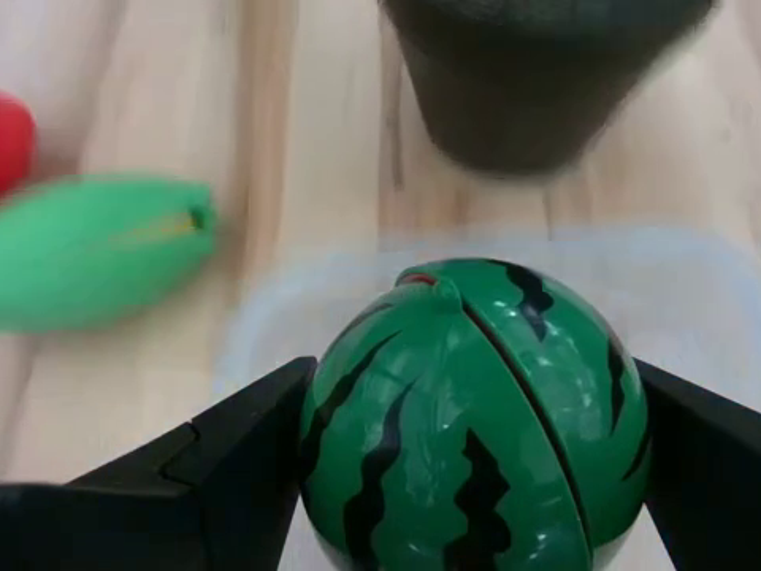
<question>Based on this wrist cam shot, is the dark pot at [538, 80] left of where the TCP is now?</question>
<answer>no</answer>
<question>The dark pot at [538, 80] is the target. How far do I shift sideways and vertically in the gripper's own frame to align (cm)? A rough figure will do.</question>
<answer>right 2 cm and up 6 cm</answer>
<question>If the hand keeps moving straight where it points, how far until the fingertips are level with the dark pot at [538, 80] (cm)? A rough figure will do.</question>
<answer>6 cm</answer>
